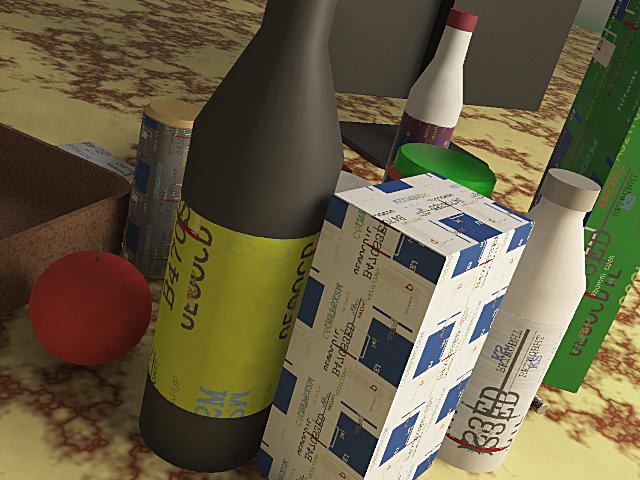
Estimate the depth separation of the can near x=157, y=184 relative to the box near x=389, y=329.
19.3 cm
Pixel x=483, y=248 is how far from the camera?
32.9 cm
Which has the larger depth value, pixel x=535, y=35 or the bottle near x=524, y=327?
pixel x=535, y=35
